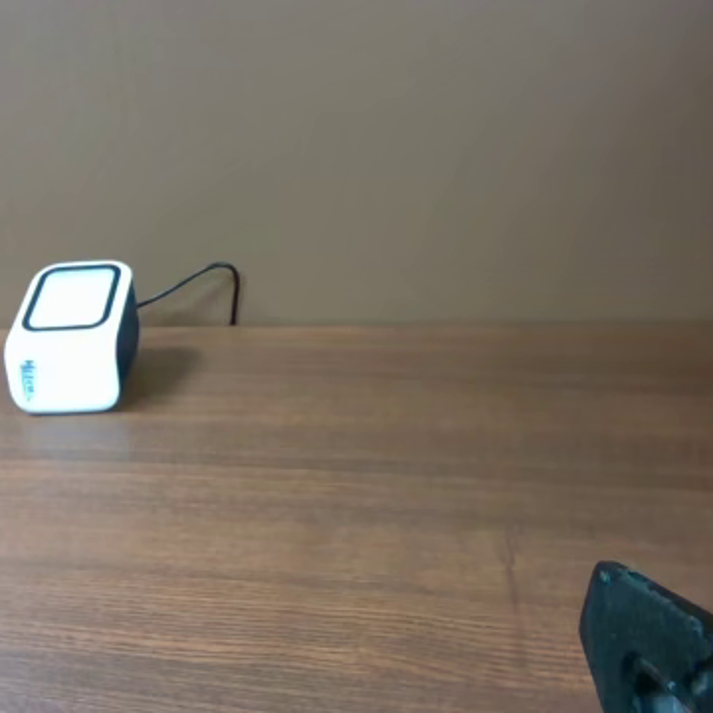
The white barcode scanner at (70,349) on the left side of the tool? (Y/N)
Y
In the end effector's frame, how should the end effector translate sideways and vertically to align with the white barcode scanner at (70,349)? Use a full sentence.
In the gripper's frame, pointing the fingers straight at the white barcode scanner at (70,349) calls for a shift of 0.156 m left and 0.127 m down.
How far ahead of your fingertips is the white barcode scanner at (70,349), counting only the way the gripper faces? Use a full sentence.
The remaining forward travel before the fingers are even with the white barcode scanner at (70,349) is 0.370 m.
